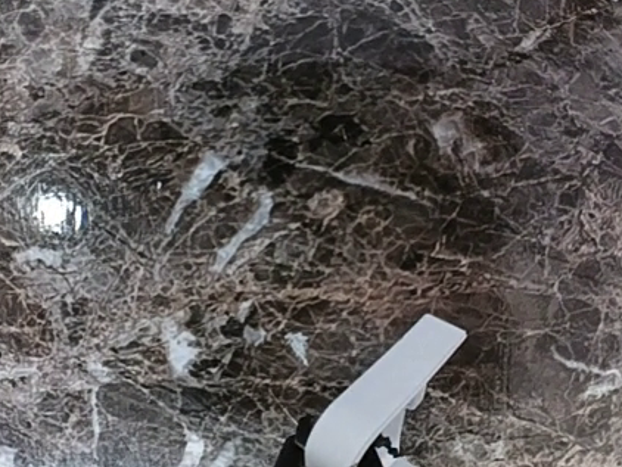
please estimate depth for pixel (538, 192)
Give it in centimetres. 12.3 centimetres
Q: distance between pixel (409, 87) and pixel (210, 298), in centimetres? 7.3 centimetres
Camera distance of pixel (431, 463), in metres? 0.127 metres
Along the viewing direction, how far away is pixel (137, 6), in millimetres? 122 millimetres
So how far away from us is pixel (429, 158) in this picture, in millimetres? 123 millimetres
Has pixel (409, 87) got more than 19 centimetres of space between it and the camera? no
